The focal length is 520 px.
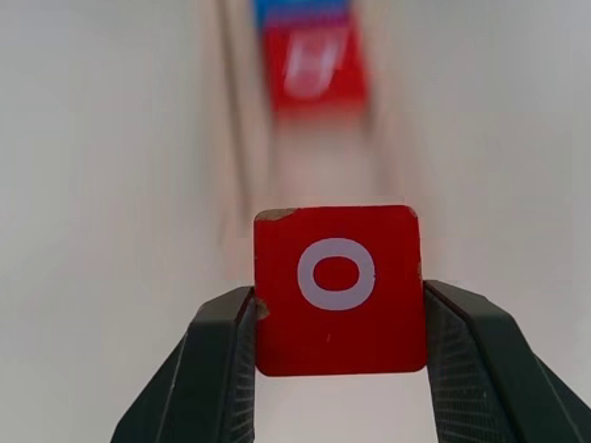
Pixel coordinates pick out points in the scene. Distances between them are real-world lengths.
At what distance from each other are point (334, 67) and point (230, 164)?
52mm

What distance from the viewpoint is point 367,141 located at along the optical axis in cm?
18.4

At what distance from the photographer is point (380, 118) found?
18.6cm

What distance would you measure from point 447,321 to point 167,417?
1.81 inches

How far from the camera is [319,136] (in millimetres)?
185

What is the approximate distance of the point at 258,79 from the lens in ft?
0.63

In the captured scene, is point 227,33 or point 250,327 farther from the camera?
point 227,33

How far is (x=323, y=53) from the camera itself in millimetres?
192

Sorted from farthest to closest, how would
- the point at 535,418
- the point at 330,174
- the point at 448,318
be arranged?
1. the point at 330,174
2. the point at 448,318
3. the point at 535,418

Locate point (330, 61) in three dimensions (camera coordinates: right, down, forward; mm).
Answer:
(13, -58, 191)

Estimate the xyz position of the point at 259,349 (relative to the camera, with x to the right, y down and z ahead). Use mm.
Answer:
(-7, 23, 94)

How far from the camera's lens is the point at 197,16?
19.9 centimetres

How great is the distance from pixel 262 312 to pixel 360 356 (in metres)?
0.02

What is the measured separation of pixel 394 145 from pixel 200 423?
0.462ft

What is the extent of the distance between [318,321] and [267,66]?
0.12m

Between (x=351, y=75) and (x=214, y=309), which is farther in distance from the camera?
(x=351, y=75)

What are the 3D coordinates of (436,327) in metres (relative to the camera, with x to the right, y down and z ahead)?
(0.025, 0.019, 0.089)

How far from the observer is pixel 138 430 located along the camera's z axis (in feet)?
0.21

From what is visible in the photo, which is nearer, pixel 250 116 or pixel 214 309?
pixel 214 309

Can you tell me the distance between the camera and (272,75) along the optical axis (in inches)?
7.53

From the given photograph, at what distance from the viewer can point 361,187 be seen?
0.18 metres

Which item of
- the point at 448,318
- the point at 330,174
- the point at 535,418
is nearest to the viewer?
the point at 535,418
